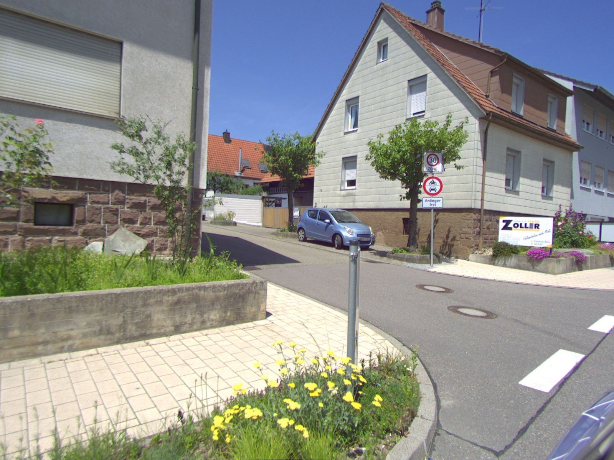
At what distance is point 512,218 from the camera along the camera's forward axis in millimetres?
12890

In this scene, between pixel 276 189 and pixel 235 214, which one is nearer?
pixel 235 214

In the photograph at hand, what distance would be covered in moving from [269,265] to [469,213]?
805cm

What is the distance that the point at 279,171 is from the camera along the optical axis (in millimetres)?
17932

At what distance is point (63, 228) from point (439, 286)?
7.31 meters

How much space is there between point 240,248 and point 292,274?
3988 mm

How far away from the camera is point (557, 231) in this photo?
1503 centimetres

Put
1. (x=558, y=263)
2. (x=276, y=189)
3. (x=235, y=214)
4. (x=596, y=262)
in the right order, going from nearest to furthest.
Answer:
(x=558, y=263) → (x=596, y=262) → (x=235, y=214) → (x=276, y=189)

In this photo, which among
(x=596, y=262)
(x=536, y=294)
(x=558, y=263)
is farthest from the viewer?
(x=596, y=262)

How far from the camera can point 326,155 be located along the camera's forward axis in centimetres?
1962

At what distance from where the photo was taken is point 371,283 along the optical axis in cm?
813

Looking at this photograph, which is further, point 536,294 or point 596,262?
point 596,262

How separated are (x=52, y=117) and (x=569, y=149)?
20.5 metres

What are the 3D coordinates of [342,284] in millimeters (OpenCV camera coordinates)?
(715, 1061, 7776)

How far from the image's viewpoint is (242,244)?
13038 mm

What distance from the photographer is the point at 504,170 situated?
47.7 ft

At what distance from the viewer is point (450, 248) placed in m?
14.2

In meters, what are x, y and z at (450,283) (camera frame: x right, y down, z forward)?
(3.27, 1.17, 8.90)

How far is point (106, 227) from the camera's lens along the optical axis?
20.8ft

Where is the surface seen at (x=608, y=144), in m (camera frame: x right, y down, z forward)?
(16.65, -4.57, 21.87)

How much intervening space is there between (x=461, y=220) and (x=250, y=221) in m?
15.1

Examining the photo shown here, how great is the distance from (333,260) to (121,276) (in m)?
7.16

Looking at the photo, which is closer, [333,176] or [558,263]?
[558,263]
